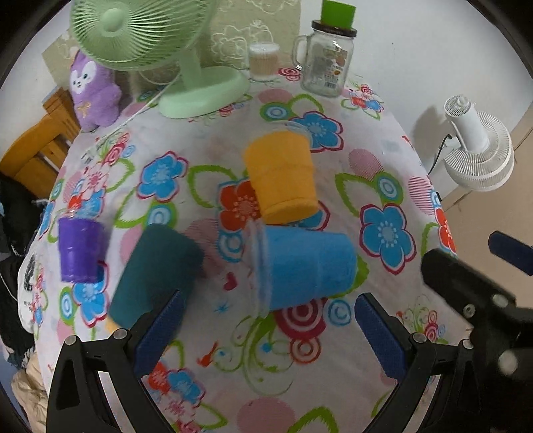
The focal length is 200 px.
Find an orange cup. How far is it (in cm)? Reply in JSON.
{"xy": [278, 161], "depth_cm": 16.8}
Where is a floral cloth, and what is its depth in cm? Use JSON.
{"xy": [304, 364], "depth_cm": 16.2}
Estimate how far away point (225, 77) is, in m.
0.293
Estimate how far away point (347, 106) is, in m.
0.293
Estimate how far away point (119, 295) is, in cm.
13.1
